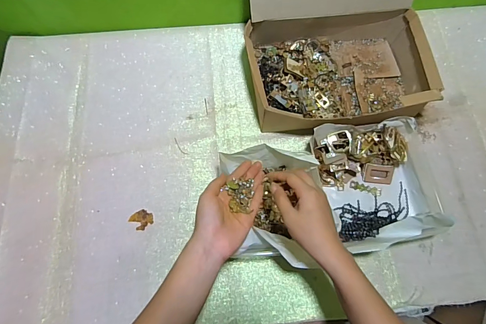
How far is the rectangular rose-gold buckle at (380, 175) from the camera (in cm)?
59.8
